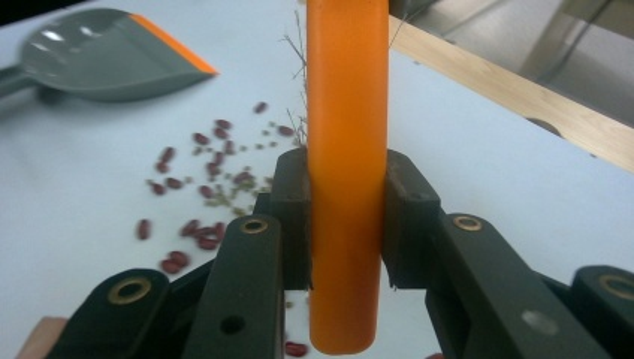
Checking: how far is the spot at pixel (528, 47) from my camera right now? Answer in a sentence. In camera coordinates, the spot at pixel (528, 47) has a depth of 173.9 centimetres.
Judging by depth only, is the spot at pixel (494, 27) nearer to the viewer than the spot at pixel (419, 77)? no
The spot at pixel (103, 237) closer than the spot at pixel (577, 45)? yes
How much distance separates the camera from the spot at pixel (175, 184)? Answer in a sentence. From the look of it, the spot at pixel (175, 184) is 27.3 centimetres from the camera.
